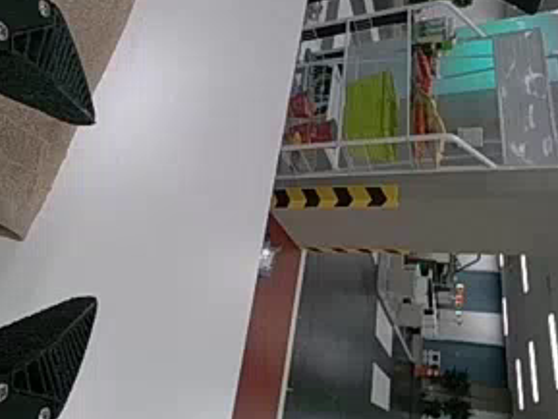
| sensor-to-spot at pixel (317,358) distance | 3635 millimetres |
| sensor-to-spot at pixel (267,197) distance | 659 millimetres |
| sensor-to-spot at pixel (346,211) distance | 2534 millimetres |
| sensor-to-spot at pixel (138,302) distance | 378 millimetres |
| sensor-to-spot at pixel (477,105) distance | 2392 millimetres |
